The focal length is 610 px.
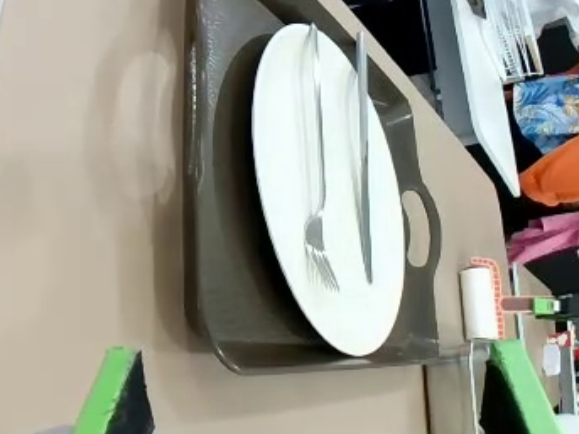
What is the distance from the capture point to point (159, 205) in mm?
315

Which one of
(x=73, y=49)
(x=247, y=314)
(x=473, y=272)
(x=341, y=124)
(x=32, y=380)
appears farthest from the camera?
(x=473, y=272)

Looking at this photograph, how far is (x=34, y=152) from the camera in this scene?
247 mm

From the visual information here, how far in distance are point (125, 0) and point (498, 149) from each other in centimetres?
137.7

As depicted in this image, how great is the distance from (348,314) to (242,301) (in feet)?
0.375

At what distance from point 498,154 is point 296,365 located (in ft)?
4.281

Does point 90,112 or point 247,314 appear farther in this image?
point 247,314

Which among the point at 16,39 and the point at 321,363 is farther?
the point at 321,363

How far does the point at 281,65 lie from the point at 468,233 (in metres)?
0.621

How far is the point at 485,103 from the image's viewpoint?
147.5cm

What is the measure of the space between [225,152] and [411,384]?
0.353m

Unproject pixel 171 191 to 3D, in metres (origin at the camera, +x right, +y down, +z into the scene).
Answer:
(-0.064, -0.013, 0.326)

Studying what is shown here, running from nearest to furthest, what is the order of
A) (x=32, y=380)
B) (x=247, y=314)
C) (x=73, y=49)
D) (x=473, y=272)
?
(x=32, y=380)
(x=73, y=49)
(x=247, y=314)
(x=473, y=272)

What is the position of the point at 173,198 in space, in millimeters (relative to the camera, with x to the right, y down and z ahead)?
(-63, -10, 327)

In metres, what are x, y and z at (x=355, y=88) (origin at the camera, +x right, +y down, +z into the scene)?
(0.058, -0.112, 0.527)

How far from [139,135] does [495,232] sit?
3.264 feet

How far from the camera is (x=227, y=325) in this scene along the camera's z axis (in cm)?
34.2

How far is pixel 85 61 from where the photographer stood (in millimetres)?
282

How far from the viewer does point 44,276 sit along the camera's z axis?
242mm

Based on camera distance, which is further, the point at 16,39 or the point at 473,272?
the point at 473,272

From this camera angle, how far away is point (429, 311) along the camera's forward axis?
62.7 cm

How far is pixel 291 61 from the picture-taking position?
43.3 centimetres

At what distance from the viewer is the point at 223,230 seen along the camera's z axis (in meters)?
0.354
